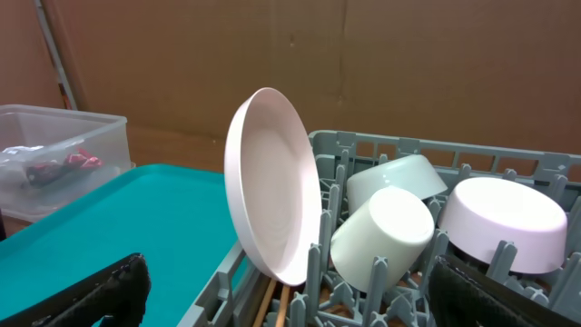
- In this image, which is closer: the spot at pixel (18, 284) or the spot at pixel (417, 129)?
= spot at pixel (18, 284)
- What's the as-the-crow-flies distance from the spot at pixel (282, 84) to the spot at pixel (150, 161)? (Unit: inches) Round it. Number only.
= 13
- What's the z-distance of the spot at pixel (432, 128) from the camera? (Unit: inches) Round it. Number only.
= 22
- From the camera's viewpoint, is the spot at pixel (282, 84) closer in than the spot at pixel (413, 173)?
= No
